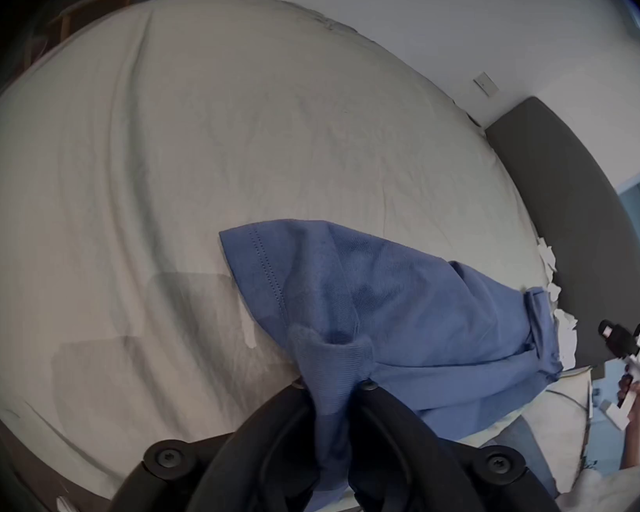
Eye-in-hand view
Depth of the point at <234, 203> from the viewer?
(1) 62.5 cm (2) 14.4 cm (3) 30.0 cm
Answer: (2)
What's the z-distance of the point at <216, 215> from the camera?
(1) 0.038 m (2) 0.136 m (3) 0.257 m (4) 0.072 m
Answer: (2)
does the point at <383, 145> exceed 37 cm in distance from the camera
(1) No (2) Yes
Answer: (1)
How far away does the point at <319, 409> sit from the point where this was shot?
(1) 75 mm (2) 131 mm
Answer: (1)
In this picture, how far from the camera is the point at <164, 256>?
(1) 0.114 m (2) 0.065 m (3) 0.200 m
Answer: (1)
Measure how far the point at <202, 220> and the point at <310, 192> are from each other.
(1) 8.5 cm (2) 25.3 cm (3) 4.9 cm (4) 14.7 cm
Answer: (1)
